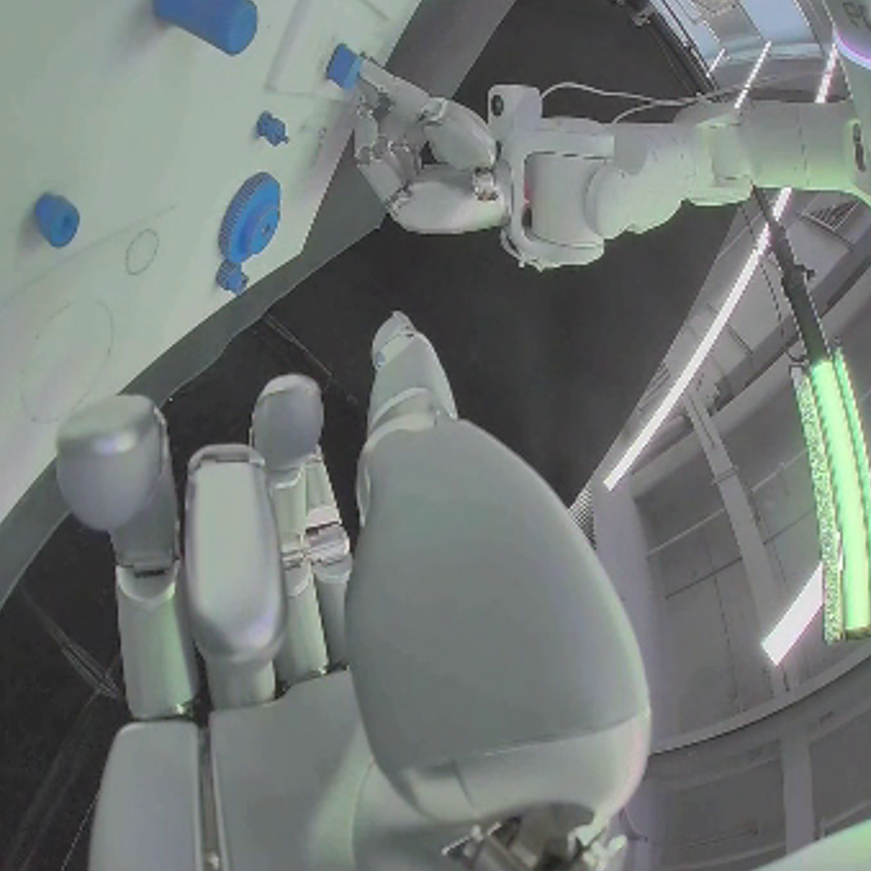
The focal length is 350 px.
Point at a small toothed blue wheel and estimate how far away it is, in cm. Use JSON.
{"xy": [253, 217], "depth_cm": 22.0}
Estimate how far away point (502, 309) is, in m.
0.907
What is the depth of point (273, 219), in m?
0.241
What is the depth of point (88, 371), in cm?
16.0
